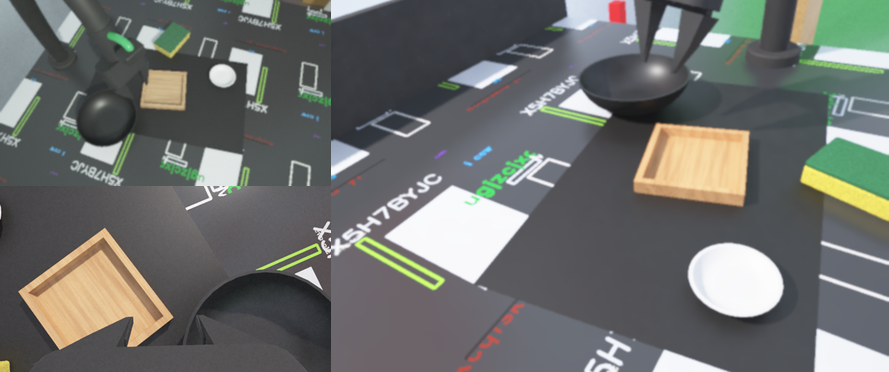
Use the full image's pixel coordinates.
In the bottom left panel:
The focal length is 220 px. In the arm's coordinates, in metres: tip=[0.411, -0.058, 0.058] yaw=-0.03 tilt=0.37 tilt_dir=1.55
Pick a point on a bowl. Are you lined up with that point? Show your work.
Bowl: at (272, 314)
Where the gripper would land: (164, 312)
Offset right in the image ≈ 0.123 m
Offset up in the image ≈ -0.006 m
Image right, in the arm's axes = (cos(yaw), sin(yaw)) = (cos(-0.03), sin(-0.03)) = (1.000, -0.030)
Image up, in the arm's axes = (-sin(yaw), cos(yaw)) = (0.030, 1.000)
Move = offset right × image right + offset up × image up = 0.123 × (1.000, -0.030) + (-0.006) × (0.030, 1.000) = (0.123, -0.010) m
Target = tip + move = (0.411, -0.058) + (0.123, -0.010) = (0.534, -0.068) m
Length of the move = √(0.123² + (-0.010)²) = 0.123 m
Lined up (within 0.02 m)? 0.123 ≥ 0.02, so no
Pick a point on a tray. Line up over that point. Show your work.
Tray: at (94, 294)
Where the gripper would land: (164, 312)
Offset right in the image ≈ -0.082 m
Offset up in the image ≈ 0.022 m
Image right, in the arm's axes = (cos(yaw), sin(yaw)) = (cos(-0.03), sin(-0.03)) = (1.000, -0.030)
Image up, in the arm's axes = (-sin(yaw), cos(yaw)) = (0.030, 1.000)
Move = offset right × image right + offset up × image up = -0.082 × (1.000, -0.030) + 0.022 × (0.030, 1.000) = (-0.081, 0.024) m
Target = tip + move = (0.411, -0.058) + (-0.081, 0.024) = (0.330, -0.034) m
Length of the move = √((-0.081)² + 0.024²) = 0.084 m
Lined up before the move (within 0.02 m)? 0.084 ≥ 0.02, so no
